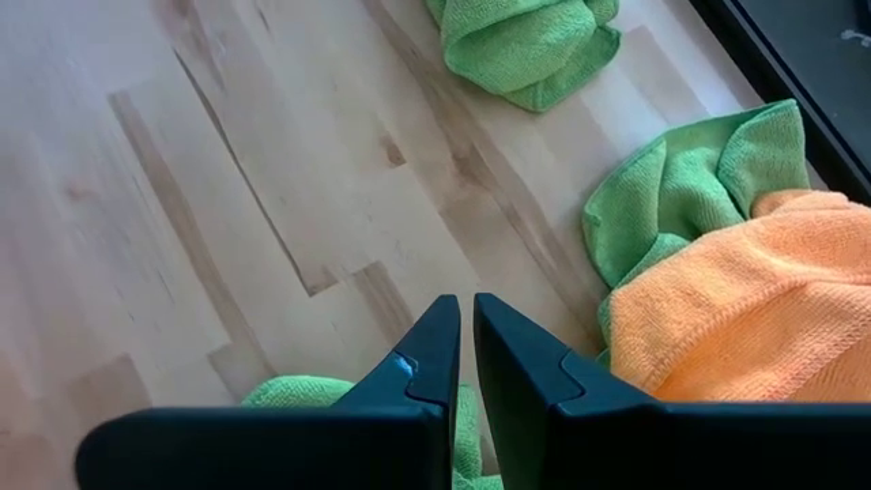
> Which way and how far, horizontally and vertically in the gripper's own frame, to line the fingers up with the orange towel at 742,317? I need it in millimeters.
The in-plane displacement from the gripper axis to the orange towel at 742,317 amounts to 134 millimeters right and 49 millimeters down.
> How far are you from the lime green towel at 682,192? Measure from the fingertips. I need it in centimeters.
The fingertips are 22.5 centimeters from the lime green towel at 682,192.
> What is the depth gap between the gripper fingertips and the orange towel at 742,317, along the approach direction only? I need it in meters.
Approximately 0.083 meters.
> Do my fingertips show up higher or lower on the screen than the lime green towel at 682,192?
In the photo, the fingertips appear lower than the lime green towel at 682,192.
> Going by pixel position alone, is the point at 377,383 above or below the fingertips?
The point at 377,383 appears below the fingertips in the picture.
